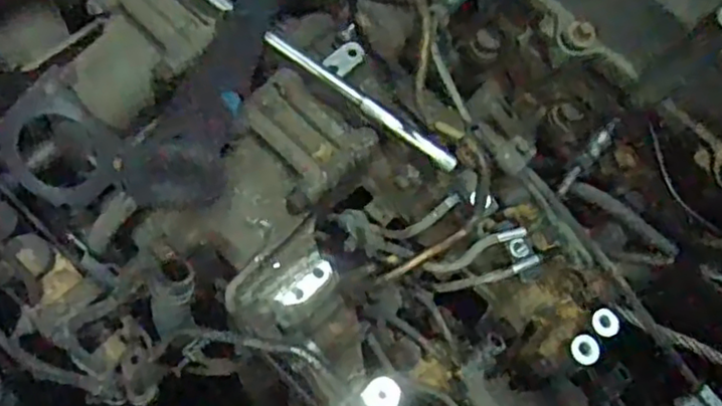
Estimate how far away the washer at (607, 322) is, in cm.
54.7
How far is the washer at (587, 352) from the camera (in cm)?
53.3
